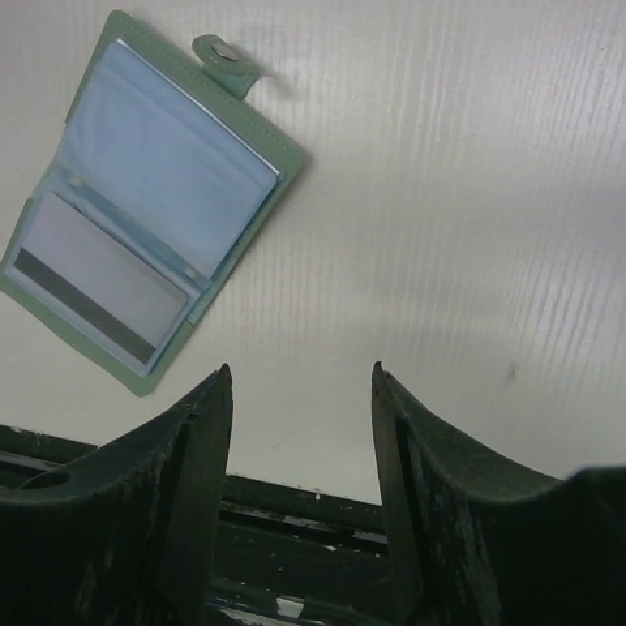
[request] How much do the fingers need to go left or right to get in line with the silvery card seen at (97, 279)? Say it as you would aloud.
[reply] left: eleven centimetres
[request] Along the gripper's pointing direction, would the silvery card seen at (97, 279) lie beyond a 5 centimetres advance? Write 1 for yes and 0 for no.
[reply] 1
